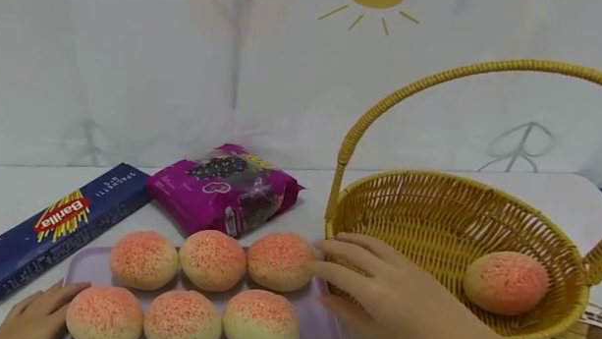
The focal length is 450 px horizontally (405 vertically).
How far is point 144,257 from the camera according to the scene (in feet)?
1.459

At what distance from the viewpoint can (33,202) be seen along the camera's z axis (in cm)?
57.1

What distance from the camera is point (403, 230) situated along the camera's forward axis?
0.630 meters

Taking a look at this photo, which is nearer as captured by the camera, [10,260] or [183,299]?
[183,299]

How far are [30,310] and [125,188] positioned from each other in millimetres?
220

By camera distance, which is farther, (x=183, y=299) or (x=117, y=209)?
(x=117, y=209)

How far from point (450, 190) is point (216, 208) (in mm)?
297

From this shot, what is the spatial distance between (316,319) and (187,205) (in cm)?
21.1

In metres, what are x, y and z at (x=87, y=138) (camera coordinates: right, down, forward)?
(-0.309, -0.055, 0.620)

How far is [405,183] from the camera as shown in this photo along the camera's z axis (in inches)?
24.53

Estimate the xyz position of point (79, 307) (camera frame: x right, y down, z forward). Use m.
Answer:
(-0.204, 0.143, 0.378)

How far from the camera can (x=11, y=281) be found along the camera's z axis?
433 mm

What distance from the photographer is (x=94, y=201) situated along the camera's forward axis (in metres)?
0.543

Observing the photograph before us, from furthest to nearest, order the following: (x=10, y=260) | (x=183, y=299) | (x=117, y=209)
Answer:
1. (x=117, y=209)
2. (x=10, y=260)
3. (x=183, y=299)

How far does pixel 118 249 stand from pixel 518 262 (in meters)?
0.410

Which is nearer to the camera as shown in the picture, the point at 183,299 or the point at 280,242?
the point at 183,299

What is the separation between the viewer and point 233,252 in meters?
0.469

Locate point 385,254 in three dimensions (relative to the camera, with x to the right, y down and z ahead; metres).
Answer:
(0.070, 0.081, 0.403)

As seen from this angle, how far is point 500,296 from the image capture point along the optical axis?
19.57 inches

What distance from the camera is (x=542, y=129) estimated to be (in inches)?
29.36

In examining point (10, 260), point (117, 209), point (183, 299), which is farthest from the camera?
point (117, 209)

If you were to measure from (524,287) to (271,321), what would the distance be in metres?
0.258

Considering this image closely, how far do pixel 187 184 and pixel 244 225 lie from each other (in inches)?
3.70
